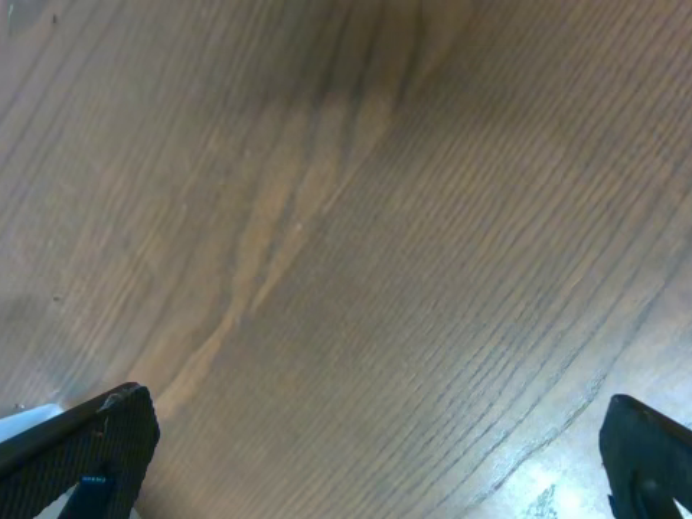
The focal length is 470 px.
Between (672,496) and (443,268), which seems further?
(443,268)

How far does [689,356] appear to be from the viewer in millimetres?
203

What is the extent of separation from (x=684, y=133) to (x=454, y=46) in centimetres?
11.3

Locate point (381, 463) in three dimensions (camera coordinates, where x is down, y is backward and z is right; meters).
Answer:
(0.116, -0.264, 0.020)

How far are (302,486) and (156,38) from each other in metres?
0.292

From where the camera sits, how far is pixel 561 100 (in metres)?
0.215

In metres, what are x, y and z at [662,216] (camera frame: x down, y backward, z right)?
(-0.019, -0.203, 0.144)

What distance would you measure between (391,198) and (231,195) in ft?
0.329

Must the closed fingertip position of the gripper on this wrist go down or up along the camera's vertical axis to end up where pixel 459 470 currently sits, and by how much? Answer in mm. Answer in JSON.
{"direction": "down", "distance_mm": 79}

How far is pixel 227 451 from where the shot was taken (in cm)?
30.3

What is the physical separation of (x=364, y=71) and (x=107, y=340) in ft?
0.819

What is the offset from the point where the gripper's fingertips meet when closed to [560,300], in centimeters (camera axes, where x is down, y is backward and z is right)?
(-1.4, -12.7, 9.9)

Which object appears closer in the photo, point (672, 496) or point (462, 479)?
point (672, 496)

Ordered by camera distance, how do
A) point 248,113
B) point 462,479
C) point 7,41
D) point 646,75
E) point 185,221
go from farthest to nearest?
1. point 7,41
2. point 185,221
3. point 248,113
4. point 462,479
5. point 646,75

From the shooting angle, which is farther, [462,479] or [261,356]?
[261,356]

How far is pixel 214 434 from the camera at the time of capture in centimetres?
30.5

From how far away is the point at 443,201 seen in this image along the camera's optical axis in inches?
9.41

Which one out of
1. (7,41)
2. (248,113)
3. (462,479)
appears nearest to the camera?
(462,479)

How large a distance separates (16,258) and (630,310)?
40.7 centimetres

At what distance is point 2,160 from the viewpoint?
0.357 metres

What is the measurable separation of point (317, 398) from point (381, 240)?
10.1 cm

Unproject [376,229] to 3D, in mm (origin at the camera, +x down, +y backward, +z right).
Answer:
(-16, -254, 17)

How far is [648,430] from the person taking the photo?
76mm

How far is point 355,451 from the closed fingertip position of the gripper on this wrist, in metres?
0.190

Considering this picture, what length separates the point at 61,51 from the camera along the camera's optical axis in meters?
0.327

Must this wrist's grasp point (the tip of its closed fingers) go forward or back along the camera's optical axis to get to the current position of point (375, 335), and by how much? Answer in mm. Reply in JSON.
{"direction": "forward", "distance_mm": 164}

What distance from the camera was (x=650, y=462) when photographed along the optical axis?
75 mm
